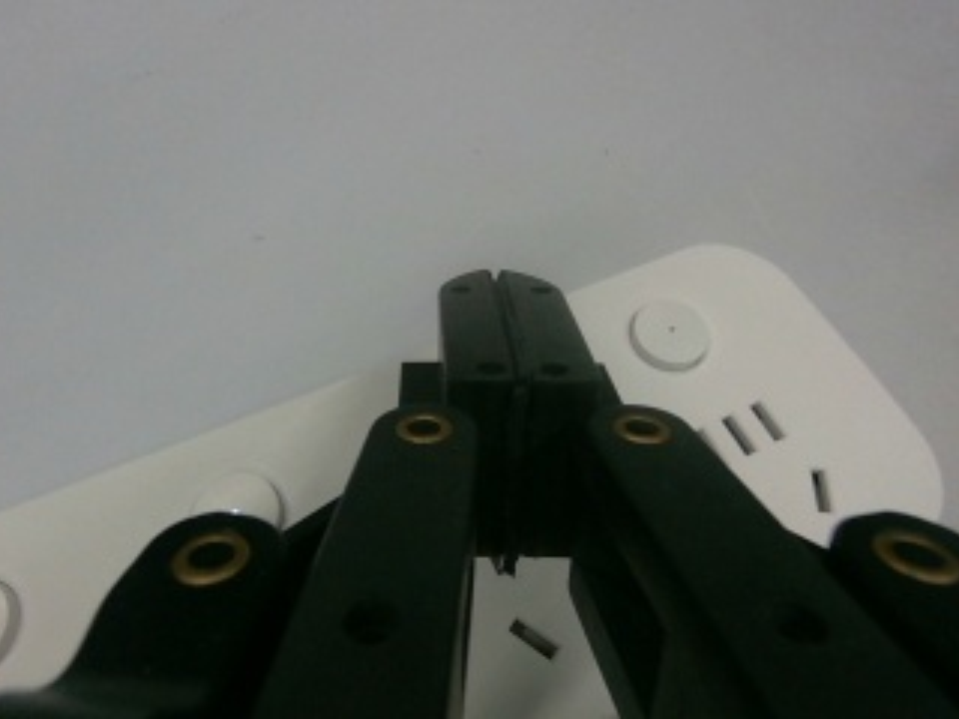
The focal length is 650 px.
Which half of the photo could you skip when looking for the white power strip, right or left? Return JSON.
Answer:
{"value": "left"}
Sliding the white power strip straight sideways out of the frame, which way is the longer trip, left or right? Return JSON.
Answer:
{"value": "left"}
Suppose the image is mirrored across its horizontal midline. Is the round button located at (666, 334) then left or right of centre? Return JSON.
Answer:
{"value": "right"}
